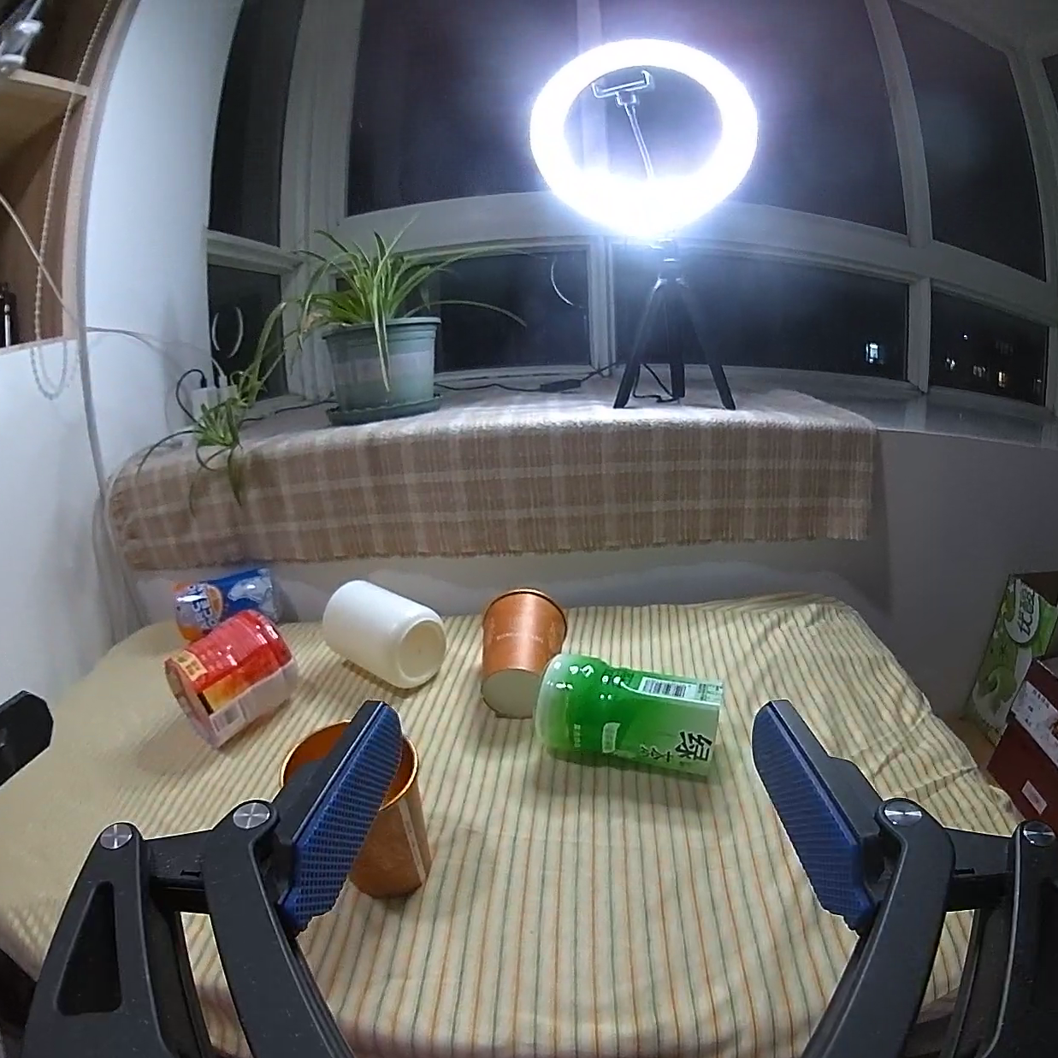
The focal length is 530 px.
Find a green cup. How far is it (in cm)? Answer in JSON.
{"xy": [631, 716], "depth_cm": 31.2}
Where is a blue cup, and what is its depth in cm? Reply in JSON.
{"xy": [225, 600], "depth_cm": 47.4}
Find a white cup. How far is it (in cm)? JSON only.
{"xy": [385, 632], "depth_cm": 39.1}
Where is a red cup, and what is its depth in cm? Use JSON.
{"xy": [231, 677], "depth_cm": 32.7}
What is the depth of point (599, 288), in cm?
108.3
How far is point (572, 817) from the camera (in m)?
0.294
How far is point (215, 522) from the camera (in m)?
0.499
